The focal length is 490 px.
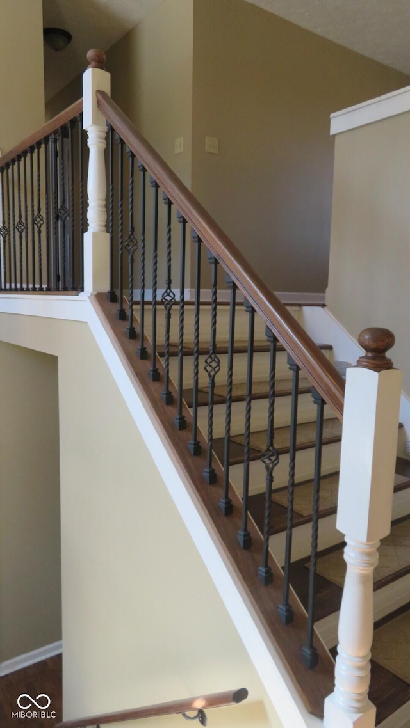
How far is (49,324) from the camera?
2.45 m

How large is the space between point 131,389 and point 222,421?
0.52 meters

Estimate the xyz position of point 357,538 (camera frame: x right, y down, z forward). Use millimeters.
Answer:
(310, 354, 987)

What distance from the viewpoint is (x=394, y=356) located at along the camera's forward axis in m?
2.64

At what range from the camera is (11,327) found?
2990 mm

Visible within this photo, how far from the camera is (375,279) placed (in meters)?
2.70

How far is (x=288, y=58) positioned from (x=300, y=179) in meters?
0.94

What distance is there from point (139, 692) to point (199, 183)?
3.16 m

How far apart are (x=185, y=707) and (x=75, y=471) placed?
115cm

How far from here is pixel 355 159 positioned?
2750mm

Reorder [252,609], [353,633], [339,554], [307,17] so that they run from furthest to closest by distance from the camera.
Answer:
[307,17], [339,554], [252,609], [353,633]

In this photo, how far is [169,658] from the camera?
5.61ft

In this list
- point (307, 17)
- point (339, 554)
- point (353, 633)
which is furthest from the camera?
point (307, 17)

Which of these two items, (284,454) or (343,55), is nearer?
(284,454)

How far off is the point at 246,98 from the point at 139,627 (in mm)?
3679

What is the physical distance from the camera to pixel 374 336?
0.94 metres

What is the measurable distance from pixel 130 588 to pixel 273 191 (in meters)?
3.22

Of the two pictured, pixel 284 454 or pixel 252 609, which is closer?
pixel 252 609

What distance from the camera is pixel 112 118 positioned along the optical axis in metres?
1.84

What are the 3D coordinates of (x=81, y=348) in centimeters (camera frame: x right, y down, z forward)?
(-54, -7, 214)

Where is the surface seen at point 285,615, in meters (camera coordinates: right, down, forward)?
(0.21, 0.66, 1.28)

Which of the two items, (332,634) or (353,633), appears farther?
(332,634)

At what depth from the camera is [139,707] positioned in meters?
1.86
